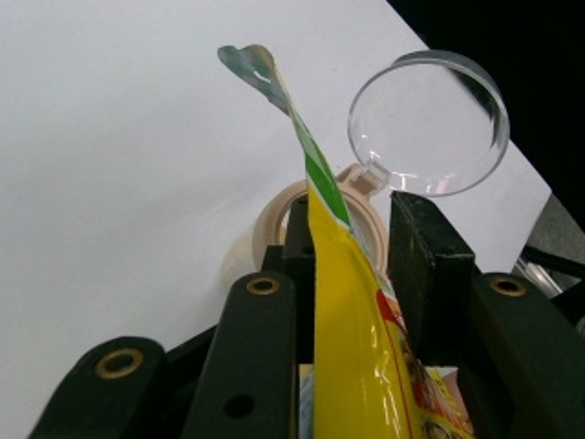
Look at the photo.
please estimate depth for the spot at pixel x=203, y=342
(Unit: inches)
I'd estimate 3.0 in.
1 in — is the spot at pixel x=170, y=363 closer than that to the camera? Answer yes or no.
no
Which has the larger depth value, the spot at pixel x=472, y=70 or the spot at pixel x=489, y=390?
The spot at pixel x=472, y=70 is further.
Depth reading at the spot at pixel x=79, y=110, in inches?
It's 11.2 in away.
